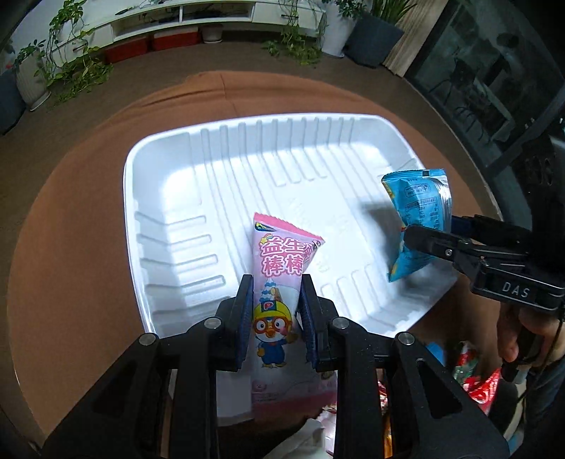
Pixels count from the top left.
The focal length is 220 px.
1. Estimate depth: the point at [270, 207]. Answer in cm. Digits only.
20.2
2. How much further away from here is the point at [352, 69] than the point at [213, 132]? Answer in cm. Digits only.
152.6
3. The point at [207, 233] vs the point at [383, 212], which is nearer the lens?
point at [207, 233]
